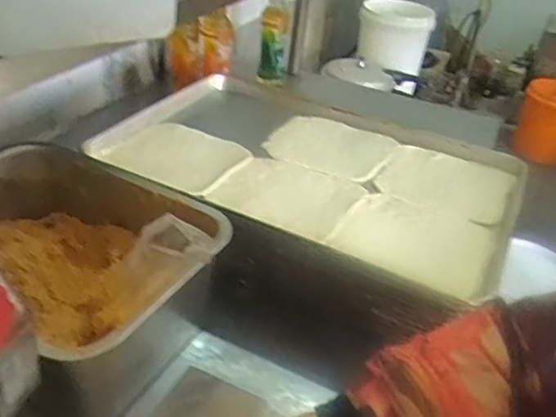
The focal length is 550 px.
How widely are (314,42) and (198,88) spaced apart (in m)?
1.261

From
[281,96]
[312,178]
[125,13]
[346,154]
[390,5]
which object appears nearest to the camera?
[125,13]

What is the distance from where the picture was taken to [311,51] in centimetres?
226.0

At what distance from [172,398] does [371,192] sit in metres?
0.407

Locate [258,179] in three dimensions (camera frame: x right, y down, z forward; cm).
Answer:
(-2.9, -4.4, 82.0)

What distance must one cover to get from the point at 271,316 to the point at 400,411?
0.474 m

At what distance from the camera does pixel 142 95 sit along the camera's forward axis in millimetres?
1316

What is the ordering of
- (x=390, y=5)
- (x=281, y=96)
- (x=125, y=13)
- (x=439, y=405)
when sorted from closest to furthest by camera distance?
(x=439, y=405), (x=125, y=13), (x=281, y=96), (x=390, y=5)

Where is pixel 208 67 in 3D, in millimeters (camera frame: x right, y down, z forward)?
(-152, -310, 1197)

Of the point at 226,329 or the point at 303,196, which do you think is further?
the point at 303,196

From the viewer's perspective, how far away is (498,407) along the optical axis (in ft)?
1.002

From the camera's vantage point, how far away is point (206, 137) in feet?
2.958

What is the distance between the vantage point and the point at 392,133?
0.953 m

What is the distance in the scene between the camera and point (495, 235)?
30.60 inches

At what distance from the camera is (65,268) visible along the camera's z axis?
0.684m

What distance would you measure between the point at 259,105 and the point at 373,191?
0.349 metres

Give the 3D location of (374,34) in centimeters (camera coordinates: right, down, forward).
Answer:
(39.2, -70.3, 220.5)

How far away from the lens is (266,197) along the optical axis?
2.518 feet

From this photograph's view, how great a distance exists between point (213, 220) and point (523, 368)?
0.406 m

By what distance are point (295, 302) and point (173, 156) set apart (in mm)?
293

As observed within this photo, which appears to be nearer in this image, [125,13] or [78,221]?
[125,13]

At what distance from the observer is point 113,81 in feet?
3.983
